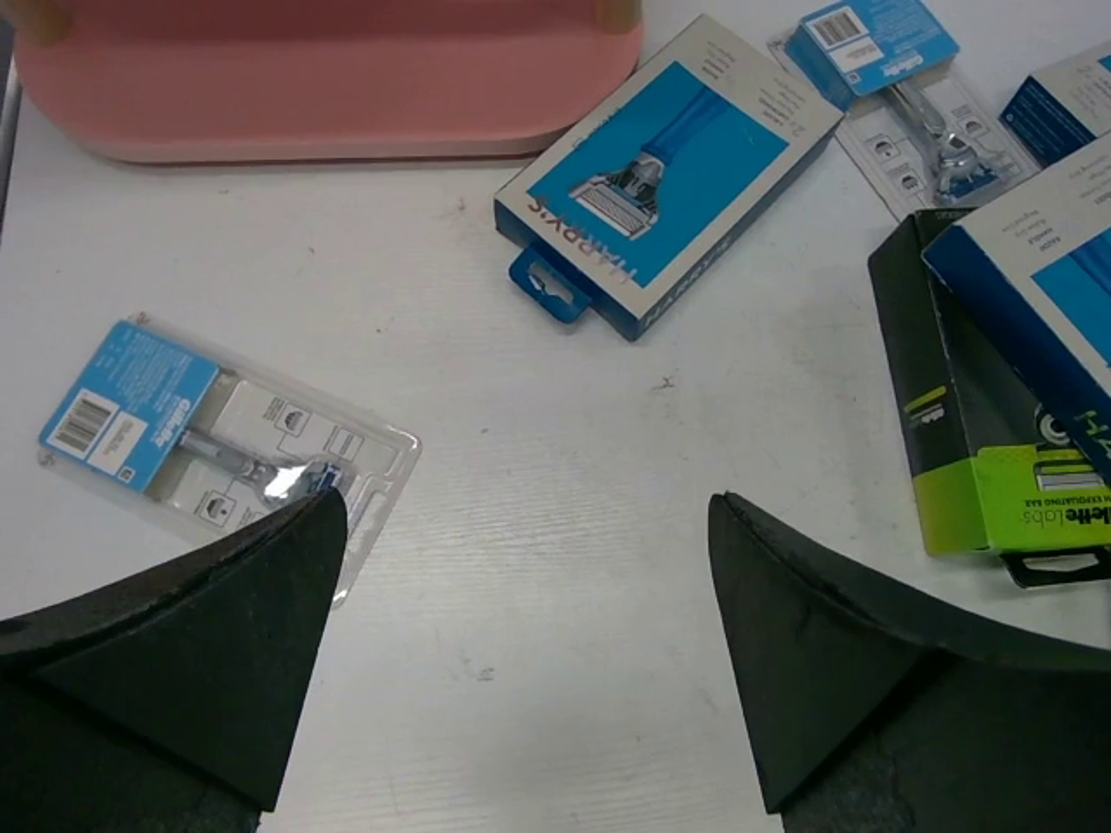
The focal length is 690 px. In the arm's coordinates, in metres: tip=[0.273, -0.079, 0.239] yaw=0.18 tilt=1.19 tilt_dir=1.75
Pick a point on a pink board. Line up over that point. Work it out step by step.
Pink board: pixel (151, 78)
Where the gripper would land: (542, 583)
Gap right in the picture ≈ -0.247 m
Gap up in the picture ≈ 0.298 m
Picture right, in the arm's axes = (cos(yaw), sin(yaw)) = (cos(0.18), sin(0.18)) = (0.984, 0.179)
Picture up, in the arm's axes = (-sin(yaw), cos(yaw)) = (-0.179, 0.984)
Move = gap right × picture right + gap up × picture up = -0.247 × (0.984, 0.179) + 0.298 × (-0.179, 0.984) = (-0.296, 0.249) m
Target = tip + move = (0.273, -0.079) + (-0.296, 0.249) = (-0.023, 0.170) m
Distance to move = √((-0.296)² + 0.249²) = 0.387 m
Lined up before moving (within 0.02 m)? 0.387 ≥ 0.02, so no
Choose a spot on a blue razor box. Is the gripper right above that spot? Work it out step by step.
Blue razor box: pixel (1025, 261)
Where the gripper would land: (542, 583)
Gap right in the picture ≈ 0.225 m
Gap up in the picture ≈ 0.144 m
Picture right, in the arm's axes = (cos(yaw), sin(yaw)) = (cos(0.18), sin(0.18)) = (0.984, 0.179)
Picture up, in the arm's axes = (-sin(yaw), cos(yaw)) = (-0.179, 0.984)
Move = gap right × picture right + gap up × picture up = 0.225 × (0.984, 0.179) + 0.144 × (-0.179, 0.984) = (0.196, 0.182) m
Target = tip + move = (0.273, -0.079) + (0.196, 0.182) = (0.469, 0.103) m
Distance to move = √(0.196² + 0.182²) = 0.267 m
Lined up (within 0.02 m)? 0.267 ≥ 0.02, so no
